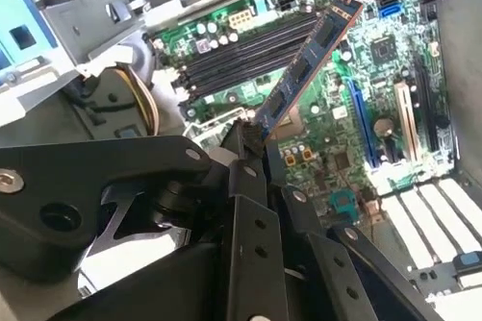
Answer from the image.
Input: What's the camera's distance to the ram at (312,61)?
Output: About 14.3 centimeters from the camera.
